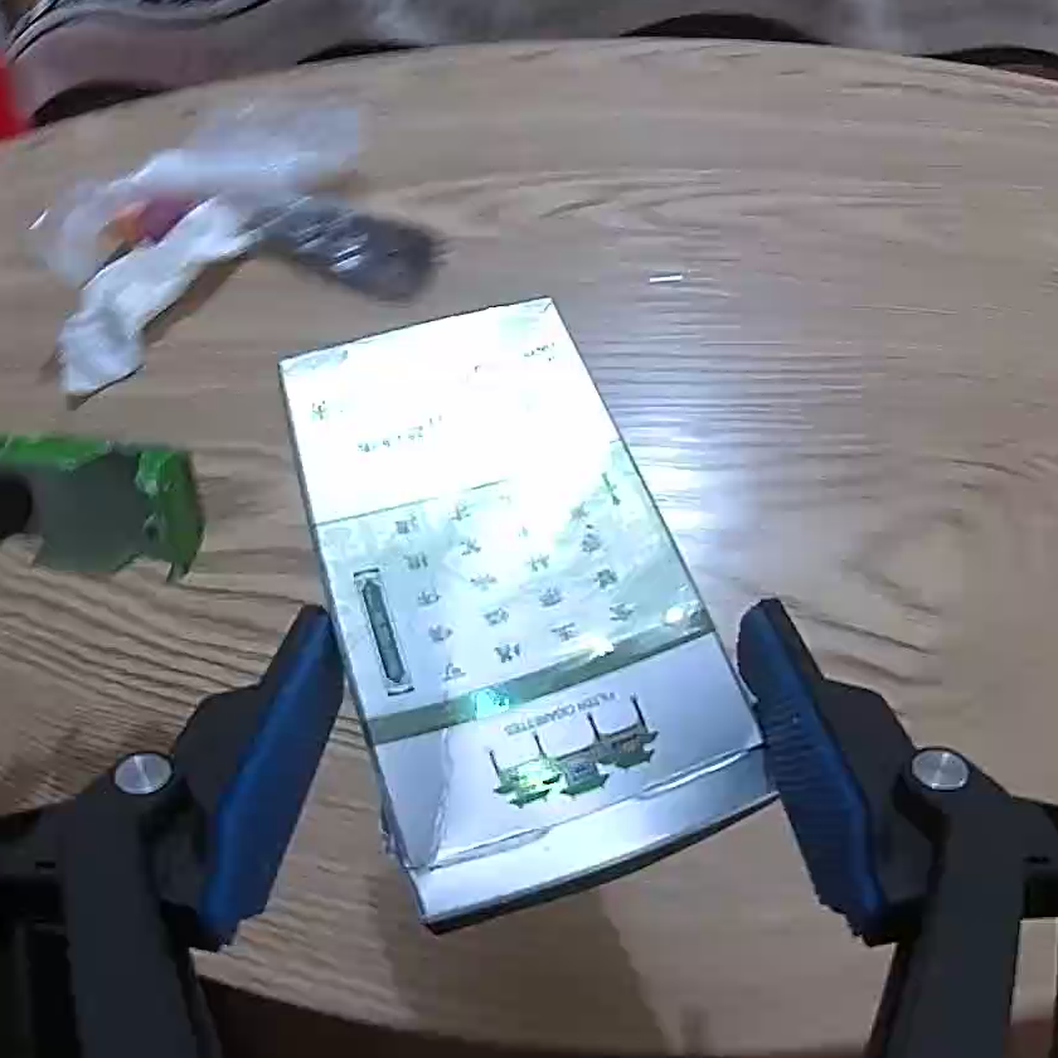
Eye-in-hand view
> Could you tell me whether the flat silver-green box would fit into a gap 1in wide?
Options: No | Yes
No
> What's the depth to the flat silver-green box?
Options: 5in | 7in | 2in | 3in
5in
